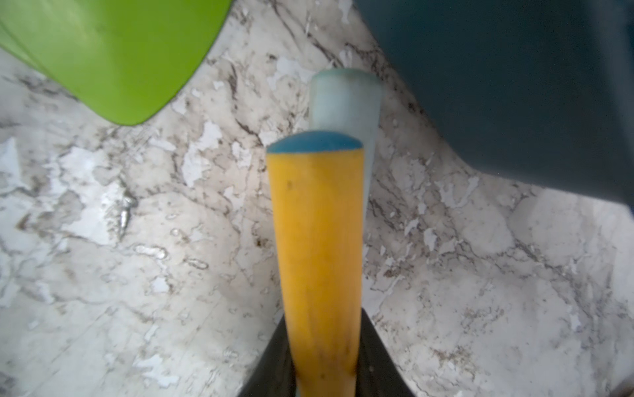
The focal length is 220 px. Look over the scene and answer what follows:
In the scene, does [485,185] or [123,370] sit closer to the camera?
[123,370]

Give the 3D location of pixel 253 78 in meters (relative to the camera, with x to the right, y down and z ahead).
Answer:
(-0.023, -0.040, 0.081)

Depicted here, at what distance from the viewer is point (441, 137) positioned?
109 mm

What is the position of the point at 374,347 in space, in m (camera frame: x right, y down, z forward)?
(0.018, 0.045, 0.071)

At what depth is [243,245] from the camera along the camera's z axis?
91 millimetres

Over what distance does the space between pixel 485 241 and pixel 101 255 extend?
0.185 meters

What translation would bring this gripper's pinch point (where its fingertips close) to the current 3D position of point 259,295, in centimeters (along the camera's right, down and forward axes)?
(-2.6, -1.1, 0.2)

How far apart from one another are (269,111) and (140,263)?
7.1cm

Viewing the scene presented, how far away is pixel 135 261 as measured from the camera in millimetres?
81

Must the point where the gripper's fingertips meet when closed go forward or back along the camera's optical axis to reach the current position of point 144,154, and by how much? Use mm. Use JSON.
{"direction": "back", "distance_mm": 20}

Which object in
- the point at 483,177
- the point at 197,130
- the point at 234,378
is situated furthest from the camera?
the point at 483,177

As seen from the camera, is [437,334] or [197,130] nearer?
[197,130]

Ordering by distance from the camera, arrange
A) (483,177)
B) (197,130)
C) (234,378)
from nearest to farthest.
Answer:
(197,130) < (234,378) < (483,177)

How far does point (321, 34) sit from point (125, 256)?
4.12 inches

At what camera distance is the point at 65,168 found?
0.070 m

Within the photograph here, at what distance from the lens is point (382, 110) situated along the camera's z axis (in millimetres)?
97

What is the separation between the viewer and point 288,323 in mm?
63

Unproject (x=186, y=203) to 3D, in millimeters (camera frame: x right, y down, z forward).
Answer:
(-49, 2, 82)

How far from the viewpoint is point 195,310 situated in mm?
91

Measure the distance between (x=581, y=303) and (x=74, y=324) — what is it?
1.058 feet

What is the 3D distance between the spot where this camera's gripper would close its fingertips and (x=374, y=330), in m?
0.026

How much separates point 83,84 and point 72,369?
95 mm

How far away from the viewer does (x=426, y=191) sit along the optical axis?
4.44 inches

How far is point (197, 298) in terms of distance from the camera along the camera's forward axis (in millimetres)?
90

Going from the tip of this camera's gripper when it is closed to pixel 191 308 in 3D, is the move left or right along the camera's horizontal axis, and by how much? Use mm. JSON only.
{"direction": "left", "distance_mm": 52}

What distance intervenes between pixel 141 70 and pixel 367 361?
10.5 centimetres
